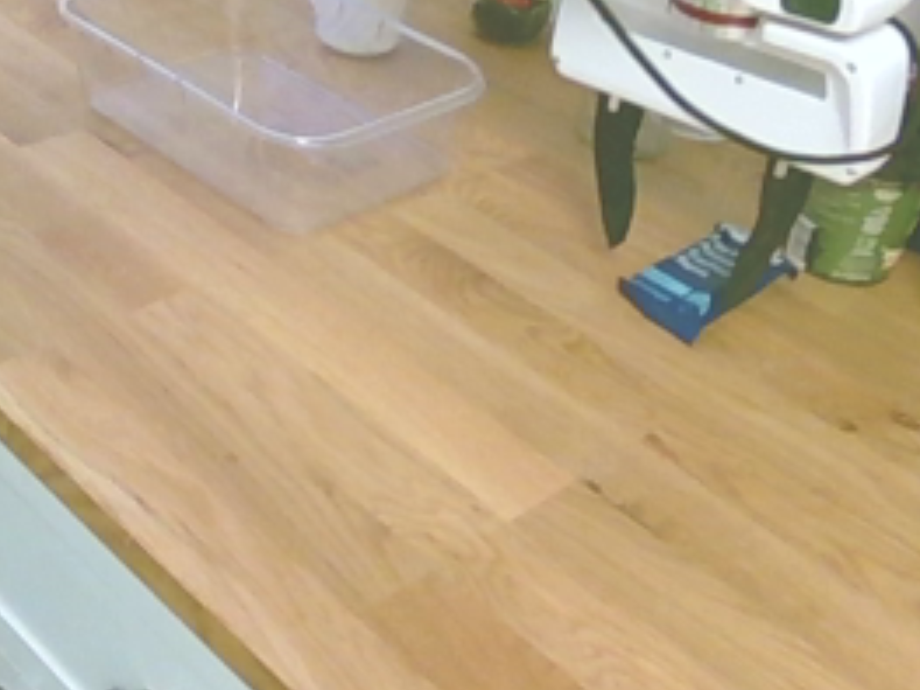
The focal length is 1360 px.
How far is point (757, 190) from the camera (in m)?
0.731
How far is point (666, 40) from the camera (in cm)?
73.0
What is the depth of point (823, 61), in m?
0.665
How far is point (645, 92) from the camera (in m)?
0.749
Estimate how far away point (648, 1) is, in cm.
72.6
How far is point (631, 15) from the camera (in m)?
0.740
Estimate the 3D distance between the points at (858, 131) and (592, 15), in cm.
16.7
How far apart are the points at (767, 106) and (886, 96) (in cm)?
5.9
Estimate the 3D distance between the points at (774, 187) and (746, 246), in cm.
4.0
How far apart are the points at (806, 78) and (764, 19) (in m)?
0.037
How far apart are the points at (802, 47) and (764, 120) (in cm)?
5.0
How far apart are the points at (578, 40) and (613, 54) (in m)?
0.025
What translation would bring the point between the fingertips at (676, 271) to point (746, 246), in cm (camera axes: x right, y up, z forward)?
2.6, 0.9, -5.5
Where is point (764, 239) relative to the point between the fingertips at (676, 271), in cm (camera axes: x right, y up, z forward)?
3.3, 1.2, -6.5
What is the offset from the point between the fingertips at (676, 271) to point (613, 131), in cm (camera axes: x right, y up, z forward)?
-4.1, 7.9, -2.0
